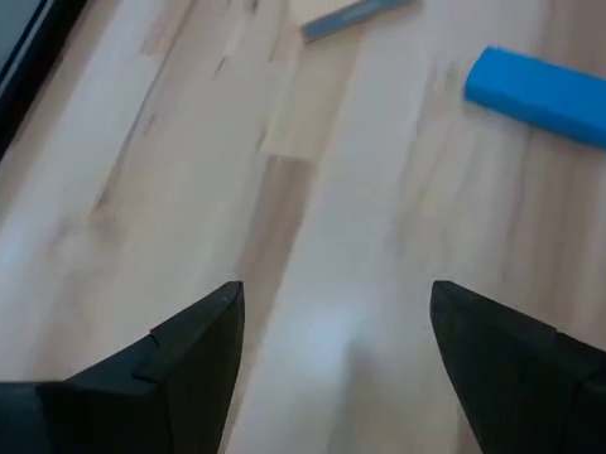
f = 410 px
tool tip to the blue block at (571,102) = 15.5 centimeters.
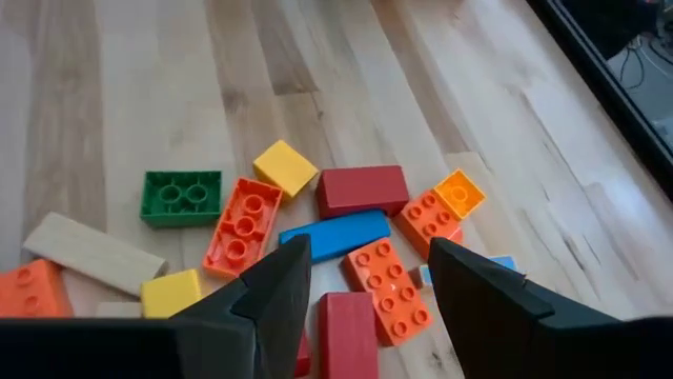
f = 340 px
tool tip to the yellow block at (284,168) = 14.7 centimeters.
